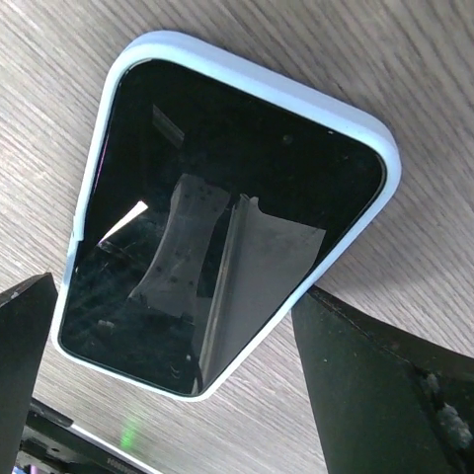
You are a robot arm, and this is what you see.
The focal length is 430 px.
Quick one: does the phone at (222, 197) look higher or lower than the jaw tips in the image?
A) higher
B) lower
A)
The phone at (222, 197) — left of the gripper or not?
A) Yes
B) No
B)
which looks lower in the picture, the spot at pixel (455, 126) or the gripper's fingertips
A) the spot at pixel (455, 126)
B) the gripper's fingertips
B)
